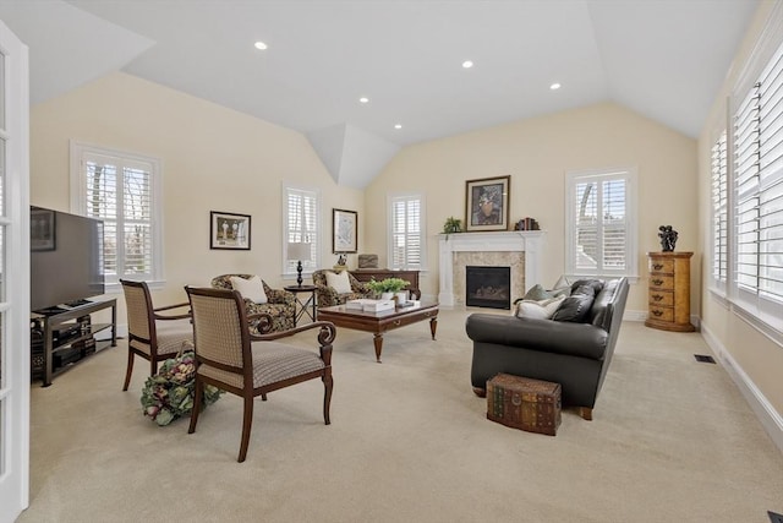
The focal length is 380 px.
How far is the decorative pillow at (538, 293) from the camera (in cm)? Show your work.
Endpoints: (526, 292), (551, 296)
True size ≈ 25.5 cm
Apparent size = √((551 − 526)² + (296 − 292)²) = 25 px
Distance from the camera = focal length × true size ÷ apparent size = 380 × 25.5 ÷ 25 = 387.6 cm
